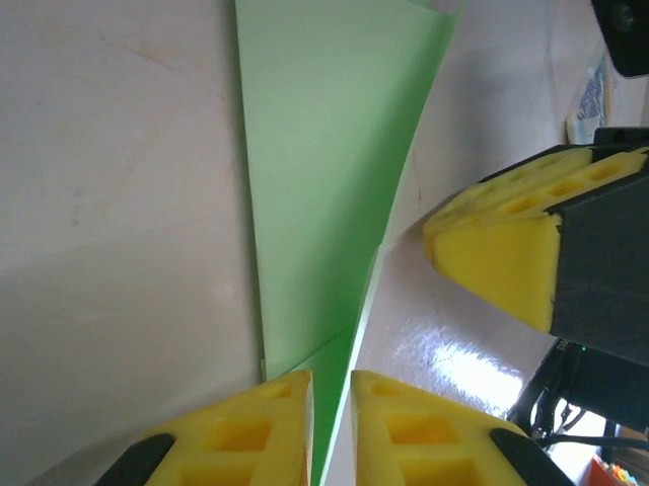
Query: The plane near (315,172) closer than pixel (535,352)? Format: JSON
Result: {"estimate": true}
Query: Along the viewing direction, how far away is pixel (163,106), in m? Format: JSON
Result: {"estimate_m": 0.082}
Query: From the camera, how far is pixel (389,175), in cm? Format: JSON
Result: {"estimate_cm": 14.0}
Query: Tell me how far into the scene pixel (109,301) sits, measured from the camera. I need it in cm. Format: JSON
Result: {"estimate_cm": 8.2}
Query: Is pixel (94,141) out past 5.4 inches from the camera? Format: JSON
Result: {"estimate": false}
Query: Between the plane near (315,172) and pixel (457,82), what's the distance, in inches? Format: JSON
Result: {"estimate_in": 3.3}
